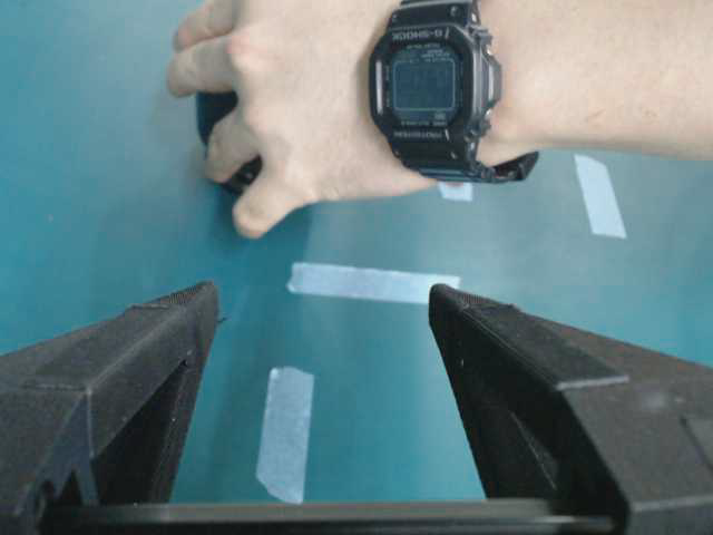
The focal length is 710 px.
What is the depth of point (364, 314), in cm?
31.7
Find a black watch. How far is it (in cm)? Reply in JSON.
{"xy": [435, 69], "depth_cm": 21.5}
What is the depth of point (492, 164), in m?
0.24
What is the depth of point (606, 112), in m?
0.21
